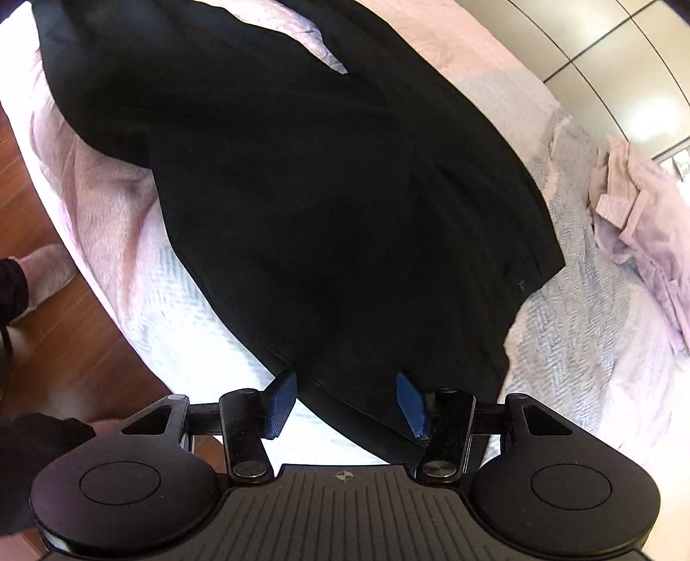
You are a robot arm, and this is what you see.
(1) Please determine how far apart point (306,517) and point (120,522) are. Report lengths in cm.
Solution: 3.3
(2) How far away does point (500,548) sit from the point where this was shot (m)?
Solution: 0.034
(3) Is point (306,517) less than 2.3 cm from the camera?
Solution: no
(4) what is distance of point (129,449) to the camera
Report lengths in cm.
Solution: 5.5
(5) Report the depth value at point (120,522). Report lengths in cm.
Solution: 3.4
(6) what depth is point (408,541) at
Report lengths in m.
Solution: 0.039
